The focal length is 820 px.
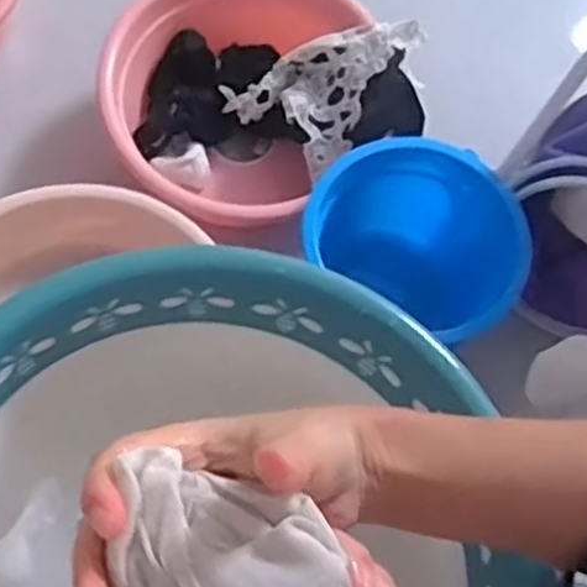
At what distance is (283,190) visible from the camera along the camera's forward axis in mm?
945

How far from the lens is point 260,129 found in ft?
3.026

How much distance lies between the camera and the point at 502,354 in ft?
3.028

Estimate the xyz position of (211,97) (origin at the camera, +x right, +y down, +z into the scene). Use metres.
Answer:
(-0.091, -0.211, 0.906)

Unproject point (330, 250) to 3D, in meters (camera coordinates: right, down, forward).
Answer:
(0.038, -0.045, 0.907)

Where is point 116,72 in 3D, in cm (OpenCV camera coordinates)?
(-18.3, -22.6, 84.7)

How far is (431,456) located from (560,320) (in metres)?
0.584

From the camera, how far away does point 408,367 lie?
48.7 centimetres

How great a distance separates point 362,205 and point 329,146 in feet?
0.239

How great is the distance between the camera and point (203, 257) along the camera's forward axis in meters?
0.474

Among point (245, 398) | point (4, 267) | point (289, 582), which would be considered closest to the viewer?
point (289, 582)

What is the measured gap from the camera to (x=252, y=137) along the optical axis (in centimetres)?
92.4

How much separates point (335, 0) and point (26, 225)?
413mm

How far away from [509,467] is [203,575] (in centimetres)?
14.4

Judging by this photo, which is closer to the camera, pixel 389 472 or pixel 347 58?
pixel 389 472

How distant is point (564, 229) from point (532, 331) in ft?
0.362

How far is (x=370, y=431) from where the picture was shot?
0.353m

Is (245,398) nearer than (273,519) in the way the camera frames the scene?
No

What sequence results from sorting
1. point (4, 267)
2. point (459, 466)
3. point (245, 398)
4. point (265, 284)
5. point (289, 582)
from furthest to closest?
point (4, 267) > point (245, 398) > point (265, 284) > point (459, 466) > point (289, 582)

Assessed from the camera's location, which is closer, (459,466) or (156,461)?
(156,461)

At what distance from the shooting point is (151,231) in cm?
77.3

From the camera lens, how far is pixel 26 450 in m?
0.509

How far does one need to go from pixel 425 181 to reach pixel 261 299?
0.391 meters
